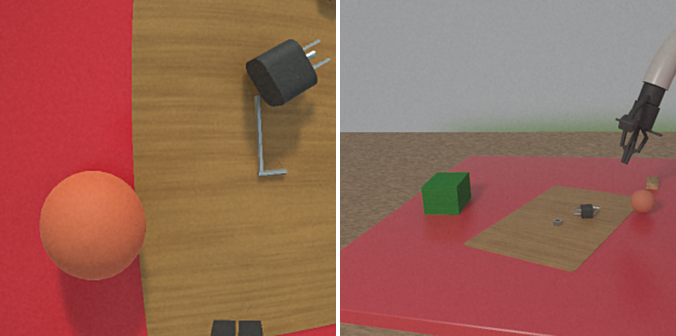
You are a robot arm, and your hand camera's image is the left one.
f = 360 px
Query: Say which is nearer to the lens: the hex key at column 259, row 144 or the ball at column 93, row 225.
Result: The ball.
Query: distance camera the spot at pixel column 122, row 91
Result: 8.3in.
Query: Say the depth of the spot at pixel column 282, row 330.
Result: 9.3in.
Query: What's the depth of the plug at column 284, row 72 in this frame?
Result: 7.3in.
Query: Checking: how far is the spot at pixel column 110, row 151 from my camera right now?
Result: 8.4in.
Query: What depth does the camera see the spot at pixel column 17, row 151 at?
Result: 8.1in.
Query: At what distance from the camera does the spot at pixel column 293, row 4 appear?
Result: 8.3in.
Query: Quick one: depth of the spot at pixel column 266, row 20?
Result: 8.3in.
